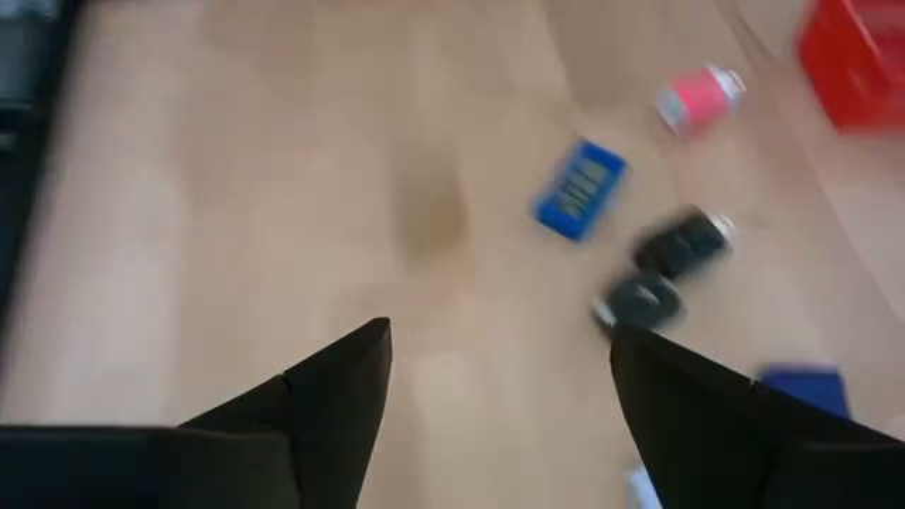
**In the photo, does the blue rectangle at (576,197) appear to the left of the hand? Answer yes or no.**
no

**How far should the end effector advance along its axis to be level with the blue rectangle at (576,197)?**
186 millimeters

